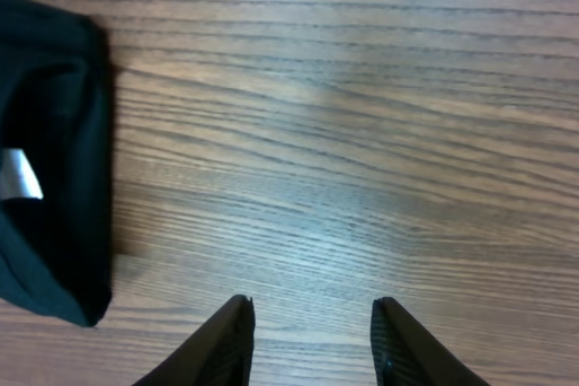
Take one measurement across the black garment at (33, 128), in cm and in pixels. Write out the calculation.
Real size ≈ 18.1 cm
Edges: (33, 3), (33, 310)
Apparent size = 310 - 3 = 307 px
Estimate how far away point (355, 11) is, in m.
0.167
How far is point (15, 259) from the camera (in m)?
0.212
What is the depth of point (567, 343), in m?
0.226
